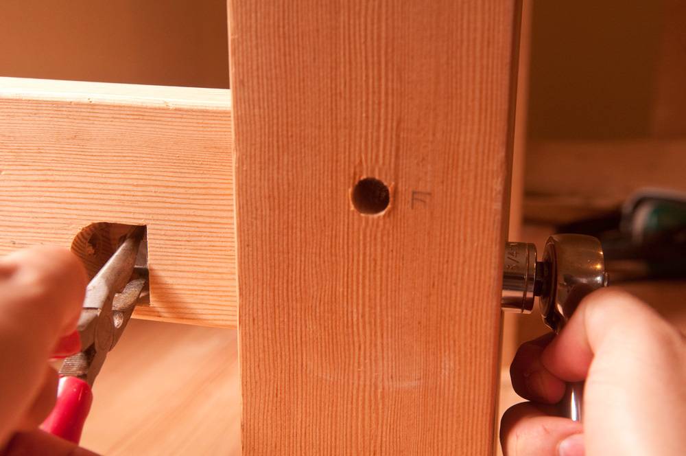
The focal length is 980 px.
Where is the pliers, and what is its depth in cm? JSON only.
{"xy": [98, 334], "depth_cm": 29.1}
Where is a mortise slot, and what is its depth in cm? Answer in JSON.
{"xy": [105, 247], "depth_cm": 34.4}
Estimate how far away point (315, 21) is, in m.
0.249
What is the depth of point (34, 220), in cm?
31.3
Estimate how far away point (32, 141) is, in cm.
30.5
